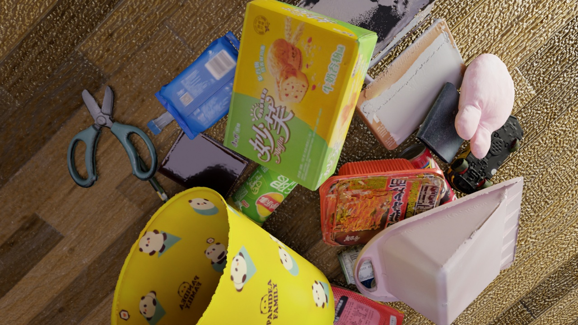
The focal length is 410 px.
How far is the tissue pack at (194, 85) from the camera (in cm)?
63.3
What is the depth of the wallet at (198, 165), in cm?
68.3
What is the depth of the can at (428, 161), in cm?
70.4
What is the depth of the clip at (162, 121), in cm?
66.0
